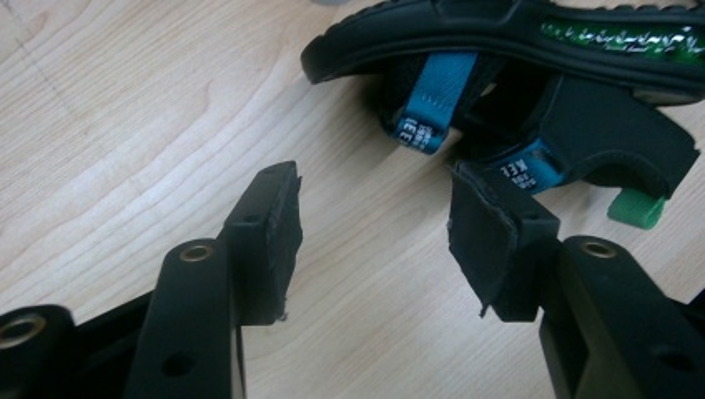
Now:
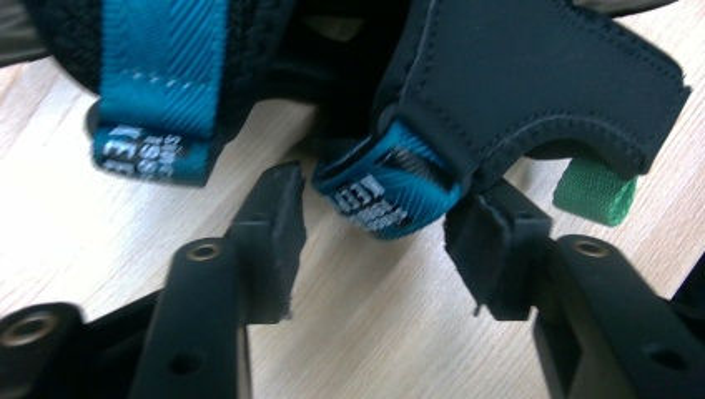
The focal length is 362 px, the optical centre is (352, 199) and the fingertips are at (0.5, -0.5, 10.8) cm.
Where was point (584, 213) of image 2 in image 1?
[628, 221]
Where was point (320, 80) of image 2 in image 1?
[476, 124]
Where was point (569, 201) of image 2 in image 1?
[619, 214]
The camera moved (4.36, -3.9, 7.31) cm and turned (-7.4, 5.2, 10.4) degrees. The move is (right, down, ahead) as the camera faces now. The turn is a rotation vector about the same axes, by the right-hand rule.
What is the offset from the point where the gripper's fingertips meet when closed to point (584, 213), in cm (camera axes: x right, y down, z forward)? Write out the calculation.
In image 1: (628, 221)
Lens distortion: small
Corrected for the turn = (628, 221) rotated by (7.4, -5.2, -10.4) degrees = (577, 130)
Shift in y = 130 − 213 = -83 px
Pixels from centre = 130 − 199 = -69 px
Depth = (focal length × move down − pixels from centre × move ahead) / shift = (362 × (-3.9) − (-69) × 7.31) / (-83) = (-1411.8 − (-504.39)) / (-83) = -907.41 / (-83) = 10.9 cm
Right of the camera = (x − centre x) × depth / focal length = (584 − 352) × 10.9 / 362 = 7.0 cm
Down from the camera = (y − centre y) × depth / focal length = (213 − 199) × 10.9 / 362 = 0.4 cm
Offset = (right, down, depth) − fingertips = (7.0, 0.4, 10.9) − (0.5, -0.5, 10.8) = (6.5, 0.9, 0.1) cm
Would the fingertips close on that exact spot? no
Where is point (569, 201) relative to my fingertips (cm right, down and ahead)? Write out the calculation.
In image 1: (619, 214)
Lens distortion: small
Corrected for the turn = (619, 214) rotated by (7.4, -5.2, -10.4) degrees = (568, 125)
Shift in y = 125 − 201 = -76 px
Pixels from centre = 125 − 199 = -74 px
Depth = (focal length × move down − pixels from centre × move ahead) / shift = (362 × (-3.9) − (-74) × 7.31) / (-76) = (-1411.8 − (-540.94)) / (-76) = -870.86 / (-76) = 11.5 cm
Right of the camera = (x − centre x) × depth / focal length = (569 − 352) × 11.5 / 362 = 6.9 cm
Down from the camera = (y − centre y) × depth / focal length = (201 − 199) × 11.5 / 362 = 0.1 cm
Offset = (right, down, depth) − fingertips = (6.9, 0.1, 11.5) − (0.5, -0.5, 10.8) = (6.4, 0.6, 0.7) cm
Would the fingertips close on that exact spot? no
